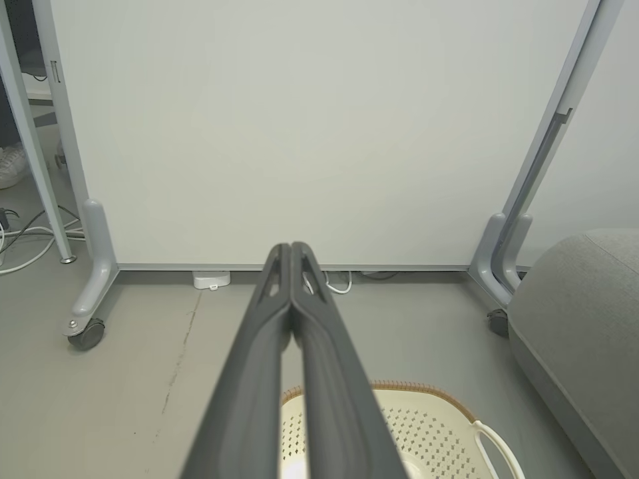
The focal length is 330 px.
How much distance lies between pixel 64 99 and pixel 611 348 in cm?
98.7

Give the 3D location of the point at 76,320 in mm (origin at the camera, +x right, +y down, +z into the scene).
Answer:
(-485, 162, 617)

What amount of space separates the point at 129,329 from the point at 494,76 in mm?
939

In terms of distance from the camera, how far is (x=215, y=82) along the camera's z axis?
1.917 feet

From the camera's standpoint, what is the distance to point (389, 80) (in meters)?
0.632

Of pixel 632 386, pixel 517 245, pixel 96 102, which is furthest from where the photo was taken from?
pixel 517 245

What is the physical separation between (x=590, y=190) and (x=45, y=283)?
141.9cm

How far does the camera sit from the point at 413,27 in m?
0.589

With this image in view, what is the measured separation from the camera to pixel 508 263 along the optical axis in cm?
93.1

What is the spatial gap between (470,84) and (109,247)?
863 millimetres

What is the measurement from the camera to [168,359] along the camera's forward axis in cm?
64.7

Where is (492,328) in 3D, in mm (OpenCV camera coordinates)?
(430, 220, 834)

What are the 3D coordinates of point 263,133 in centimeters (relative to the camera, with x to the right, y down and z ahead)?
(-11.3, -21.6, 64.7)

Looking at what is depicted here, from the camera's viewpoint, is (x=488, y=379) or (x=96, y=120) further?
(x=488, y=379)

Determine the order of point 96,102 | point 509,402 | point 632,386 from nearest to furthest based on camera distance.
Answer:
point 632,386, point 96,102, point 509,402

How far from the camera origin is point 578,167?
80.9 cm

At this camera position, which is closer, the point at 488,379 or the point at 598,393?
the point at 598,393

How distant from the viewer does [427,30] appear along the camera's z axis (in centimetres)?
59.6

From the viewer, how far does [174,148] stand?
63.5 cm

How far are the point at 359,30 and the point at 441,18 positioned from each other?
0.154 meters

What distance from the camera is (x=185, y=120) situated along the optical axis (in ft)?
2.000

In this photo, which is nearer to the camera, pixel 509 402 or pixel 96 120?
pixel 96 120

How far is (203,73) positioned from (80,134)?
272 mm
